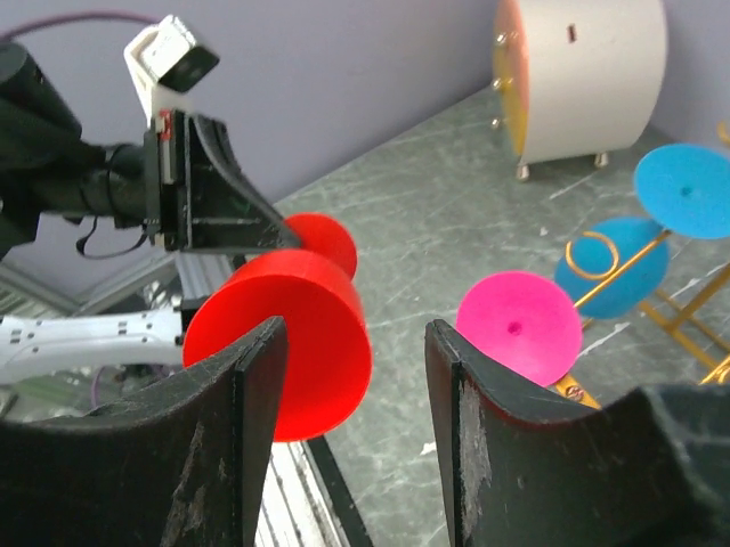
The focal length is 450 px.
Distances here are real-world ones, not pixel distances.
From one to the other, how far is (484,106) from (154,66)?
67.3 centimetres

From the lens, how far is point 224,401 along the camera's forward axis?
8.0 cm

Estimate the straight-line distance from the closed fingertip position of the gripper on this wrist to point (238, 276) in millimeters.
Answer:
69

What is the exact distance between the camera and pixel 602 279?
28.7 cm

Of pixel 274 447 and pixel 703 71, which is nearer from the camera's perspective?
pixel 274 447

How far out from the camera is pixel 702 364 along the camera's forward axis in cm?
55.2

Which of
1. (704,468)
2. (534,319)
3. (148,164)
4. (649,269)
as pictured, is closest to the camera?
(704,468)

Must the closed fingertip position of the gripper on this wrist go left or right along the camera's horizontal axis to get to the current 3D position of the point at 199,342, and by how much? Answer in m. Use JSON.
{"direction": "left", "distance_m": 0.070}

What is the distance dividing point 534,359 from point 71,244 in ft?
2.508

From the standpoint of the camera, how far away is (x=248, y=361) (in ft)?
0.337

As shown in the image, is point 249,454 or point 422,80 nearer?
point 249,454

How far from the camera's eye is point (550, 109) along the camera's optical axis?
1.891 feet

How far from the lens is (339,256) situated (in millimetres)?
344

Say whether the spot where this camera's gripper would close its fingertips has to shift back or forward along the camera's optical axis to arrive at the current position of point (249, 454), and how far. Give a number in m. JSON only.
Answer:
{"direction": "back", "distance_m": 0.061}

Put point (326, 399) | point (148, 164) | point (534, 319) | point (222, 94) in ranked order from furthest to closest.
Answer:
point (222, 94)
point (148, 164)
point (534, 319)
point (326, 399)

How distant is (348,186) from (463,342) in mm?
727

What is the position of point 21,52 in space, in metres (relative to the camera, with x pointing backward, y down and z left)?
(-0.268, -0.131, 0.212)

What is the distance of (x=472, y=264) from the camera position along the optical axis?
2.249 ft

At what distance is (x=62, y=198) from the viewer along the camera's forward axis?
321 mm

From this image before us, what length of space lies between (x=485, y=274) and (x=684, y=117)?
15.53 inches

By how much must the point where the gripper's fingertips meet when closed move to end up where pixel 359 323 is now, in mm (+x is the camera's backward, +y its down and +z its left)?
(-42, 6, 3)

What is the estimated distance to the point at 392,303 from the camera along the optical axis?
68.3 centimetres

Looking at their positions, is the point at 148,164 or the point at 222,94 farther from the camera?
the point at 222,94

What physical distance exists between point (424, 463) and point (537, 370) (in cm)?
35.3

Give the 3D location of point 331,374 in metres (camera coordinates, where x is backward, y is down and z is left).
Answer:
(-0.199, 0.046, 0.019)

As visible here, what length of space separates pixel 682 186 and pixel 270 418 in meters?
0.317

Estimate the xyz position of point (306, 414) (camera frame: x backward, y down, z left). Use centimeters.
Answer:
(-20.3, 6.5, 3.0)
